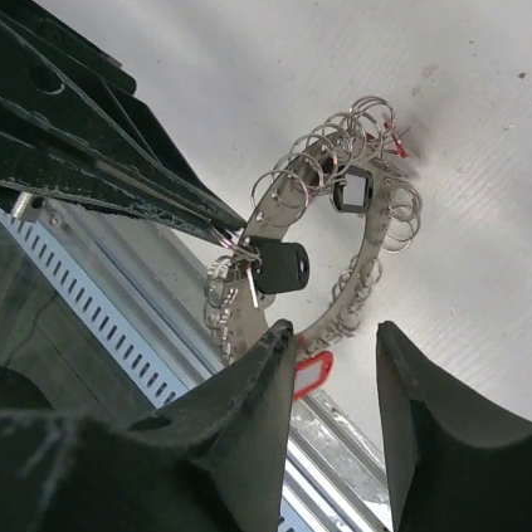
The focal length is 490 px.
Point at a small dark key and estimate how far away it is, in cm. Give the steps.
Location: (281, 272)
Edge pixels: (280, 242), (280, 292)
Apparent size = 292 − 242 = 50 px
Physical size ≈ 2.1 cm
Distance from the camera = focal length × physical size / apparent size = 490 × 2.1 / 50 = 20.6 cm
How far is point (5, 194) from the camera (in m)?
0.20
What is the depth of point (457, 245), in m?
0.30
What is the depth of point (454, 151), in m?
0.29
